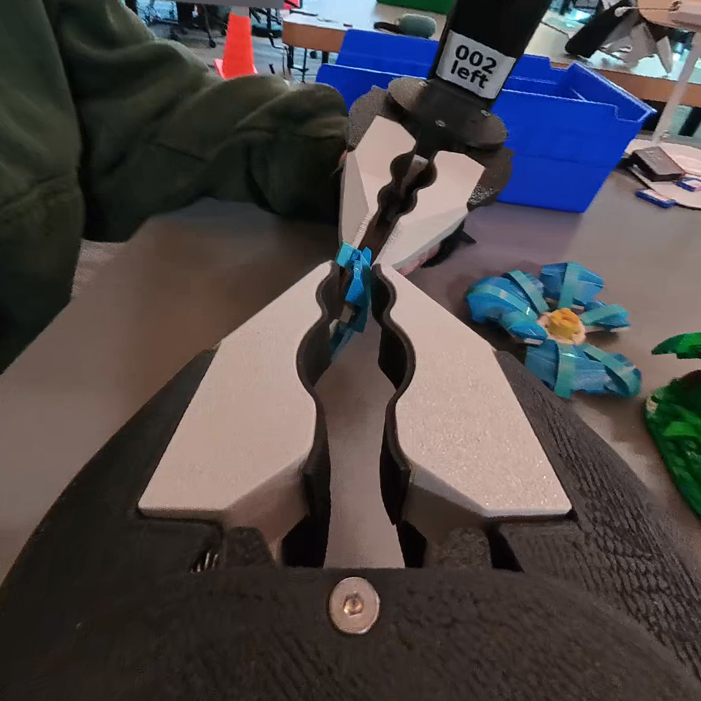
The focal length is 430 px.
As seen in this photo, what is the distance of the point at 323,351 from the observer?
4.17 inches

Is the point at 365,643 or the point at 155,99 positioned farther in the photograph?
the point at 155,99

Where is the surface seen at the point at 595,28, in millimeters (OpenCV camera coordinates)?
(397, -523, 640)

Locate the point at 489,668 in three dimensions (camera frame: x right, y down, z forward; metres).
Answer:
(0.015, 0.033, 0.049)

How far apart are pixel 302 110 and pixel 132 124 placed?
0.129 metres

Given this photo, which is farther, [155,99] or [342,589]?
[155,99]

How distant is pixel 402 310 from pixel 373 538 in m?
0.112

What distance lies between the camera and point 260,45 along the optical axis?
401.6cm

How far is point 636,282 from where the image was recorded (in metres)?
0.335

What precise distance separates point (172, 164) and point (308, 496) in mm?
314

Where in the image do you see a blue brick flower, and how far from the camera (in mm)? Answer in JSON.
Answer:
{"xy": [554, 329], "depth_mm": 267}

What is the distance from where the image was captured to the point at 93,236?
1.179ft

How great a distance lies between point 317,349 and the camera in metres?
0.103

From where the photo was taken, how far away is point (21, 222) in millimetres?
229

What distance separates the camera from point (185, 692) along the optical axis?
0.048 metres

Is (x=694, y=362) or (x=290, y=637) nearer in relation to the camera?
(x=290, y=637)

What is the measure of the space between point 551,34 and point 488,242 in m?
0.882

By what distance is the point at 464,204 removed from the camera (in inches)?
7.49
